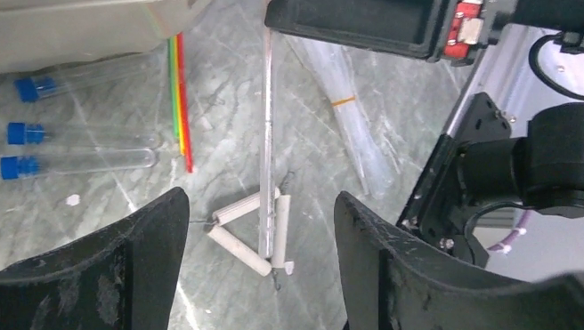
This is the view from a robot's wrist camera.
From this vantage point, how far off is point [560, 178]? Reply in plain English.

12.0 in.

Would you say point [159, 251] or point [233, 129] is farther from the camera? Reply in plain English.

Point [233, 129] is more distant.

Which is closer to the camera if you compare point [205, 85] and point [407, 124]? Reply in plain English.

It looks like point [205, 85] is nearer.

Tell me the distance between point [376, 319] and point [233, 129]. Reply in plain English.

It's about 8.6 in.

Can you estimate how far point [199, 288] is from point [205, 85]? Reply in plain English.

Around 5.7 in, point to point.

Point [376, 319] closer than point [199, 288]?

yes

